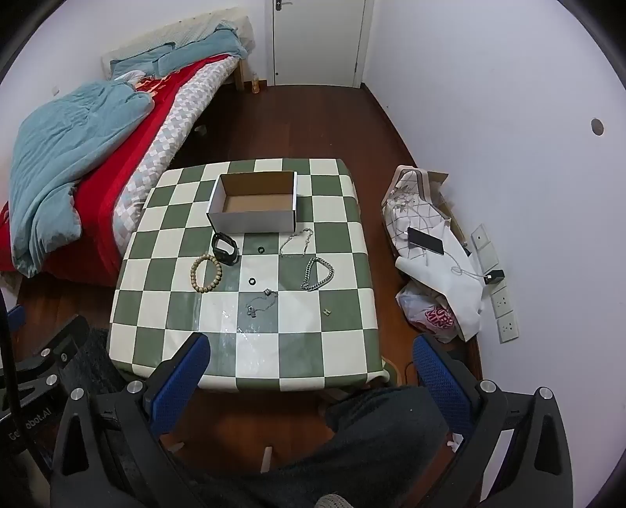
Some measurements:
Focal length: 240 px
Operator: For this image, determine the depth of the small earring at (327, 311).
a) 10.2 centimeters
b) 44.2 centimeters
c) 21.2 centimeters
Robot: b
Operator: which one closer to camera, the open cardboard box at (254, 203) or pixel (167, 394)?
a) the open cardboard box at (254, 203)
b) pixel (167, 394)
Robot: b
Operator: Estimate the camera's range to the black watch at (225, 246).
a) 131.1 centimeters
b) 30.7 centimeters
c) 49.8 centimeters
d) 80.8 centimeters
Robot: c
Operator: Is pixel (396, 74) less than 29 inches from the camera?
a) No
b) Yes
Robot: a
